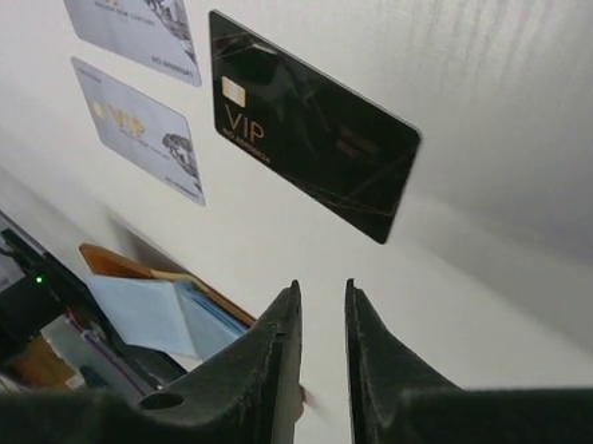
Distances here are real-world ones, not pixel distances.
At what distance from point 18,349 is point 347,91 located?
1.926 ft

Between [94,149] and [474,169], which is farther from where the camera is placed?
[94,149]

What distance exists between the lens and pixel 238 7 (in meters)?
0.169

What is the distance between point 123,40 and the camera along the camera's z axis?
0.747 ft

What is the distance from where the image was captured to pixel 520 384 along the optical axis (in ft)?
0.591

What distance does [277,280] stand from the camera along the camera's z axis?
0.260 metres

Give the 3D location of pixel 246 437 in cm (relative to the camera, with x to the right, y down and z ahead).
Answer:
(-0.6, 2.6, 6.3)

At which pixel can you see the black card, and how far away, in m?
[312, 142], 0.182 m

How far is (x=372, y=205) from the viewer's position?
0.179m

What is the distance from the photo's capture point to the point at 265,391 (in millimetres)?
79

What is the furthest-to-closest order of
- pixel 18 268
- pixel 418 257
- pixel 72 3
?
pixel 18 268
pixel 72 3
pixel 418 257

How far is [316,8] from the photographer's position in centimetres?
14.7

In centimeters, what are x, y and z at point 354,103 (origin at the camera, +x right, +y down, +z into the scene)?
(1.8, -3.6, 15.8)

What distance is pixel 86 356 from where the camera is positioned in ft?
2.922

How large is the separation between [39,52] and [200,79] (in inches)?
5.45

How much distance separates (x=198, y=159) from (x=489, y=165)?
144 millimetres

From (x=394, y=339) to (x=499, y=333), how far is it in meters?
0.088

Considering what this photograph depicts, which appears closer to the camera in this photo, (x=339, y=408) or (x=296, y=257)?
(x=296, y=257)
